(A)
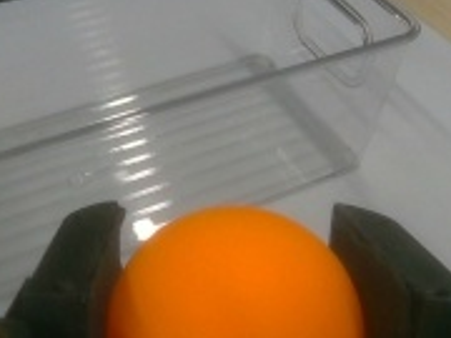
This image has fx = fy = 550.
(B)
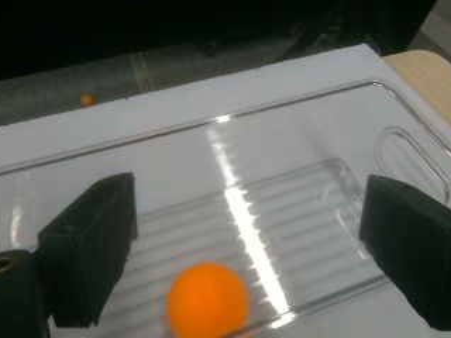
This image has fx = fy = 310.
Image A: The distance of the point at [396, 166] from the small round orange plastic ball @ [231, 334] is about 213 mm.
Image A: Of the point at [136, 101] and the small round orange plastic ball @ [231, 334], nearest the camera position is the small round orange plastic ball @ [231, 334].
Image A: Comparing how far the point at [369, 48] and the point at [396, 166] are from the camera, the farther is the point at [396, 166].
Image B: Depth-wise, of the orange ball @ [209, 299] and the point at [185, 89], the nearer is the orange ball @ [209, 299].
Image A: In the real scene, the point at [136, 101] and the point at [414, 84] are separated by 151 mm, point to point.
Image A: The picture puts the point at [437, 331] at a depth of 71 mm.
